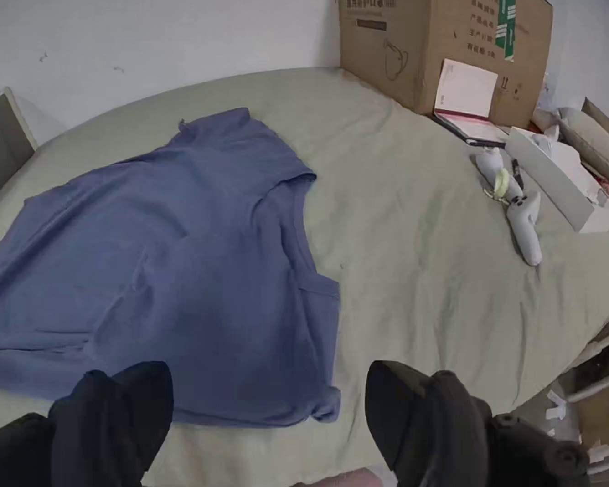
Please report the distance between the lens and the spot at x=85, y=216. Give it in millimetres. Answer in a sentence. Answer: Relative to the camera, the spot at x=85, y=216 sits at a depth of 322 millimetres.
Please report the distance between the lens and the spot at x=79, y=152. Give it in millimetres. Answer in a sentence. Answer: Relative to the camera, the spot at x=79, y=152 sits at a depth of 522 millimetres.
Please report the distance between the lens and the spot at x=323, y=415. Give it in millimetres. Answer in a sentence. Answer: Relative to the camera, the spot at x=323, y=415 sits at a depth of 168 millimetres.
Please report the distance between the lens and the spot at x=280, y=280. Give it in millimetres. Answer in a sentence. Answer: Relative to the camera, the spot at x=280, y=280 sits at a depth of 246 millimetres.
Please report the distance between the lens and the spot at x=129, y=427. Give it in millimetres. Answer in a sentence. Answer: Relative to the camera, the spot at x=129, y=427 sits at a depth of 55 millimetres.
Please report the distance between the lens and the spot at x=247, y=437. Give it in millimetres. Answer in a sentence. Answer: Relative to the camera, the spot at x=247, y=437 sits at a depth of 156 millimetres.
